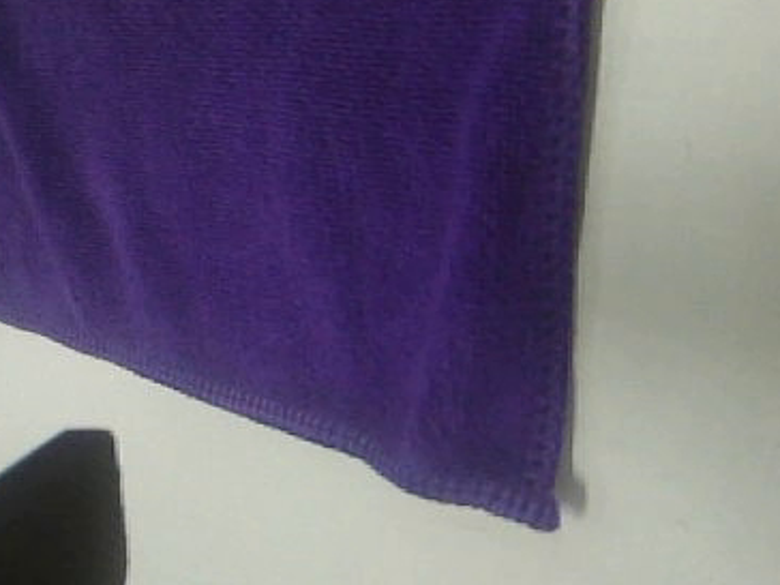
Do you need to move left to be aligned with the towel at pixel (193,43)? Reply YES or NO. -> YES
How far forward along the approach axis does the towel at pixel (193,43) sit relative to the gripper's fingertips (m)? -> 0.110 m
